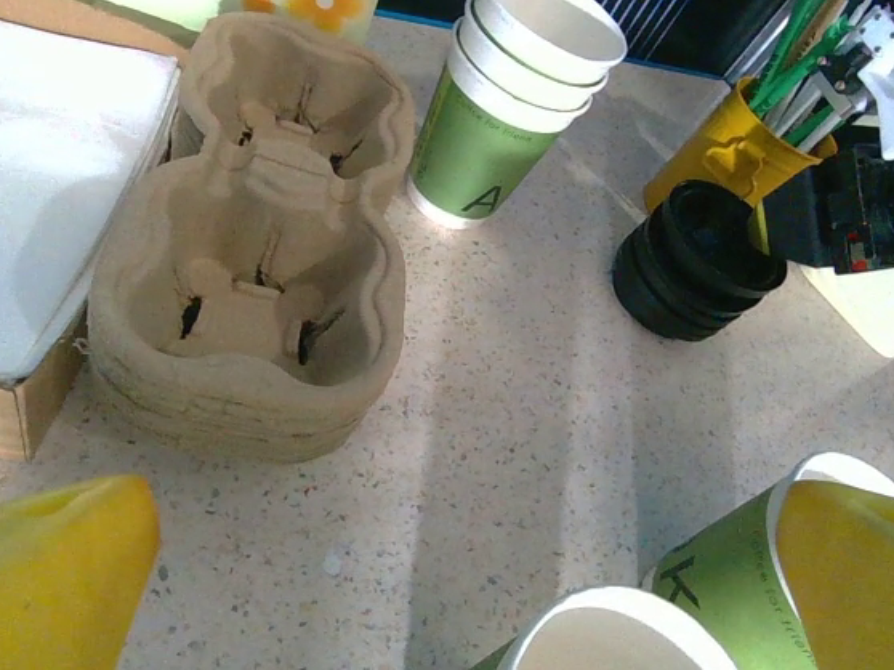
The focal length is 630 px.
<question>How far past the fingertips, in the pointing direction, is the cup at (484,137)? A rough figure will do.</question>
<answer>28 centimeters in the pointing direction.</answer>
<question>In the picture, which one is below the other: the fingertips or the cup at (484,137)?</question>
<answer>In the picture, the fingertips are below the cup at (484,137).</answer>
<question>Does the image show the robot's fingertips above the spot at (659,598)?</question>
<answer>Yes.</answer>
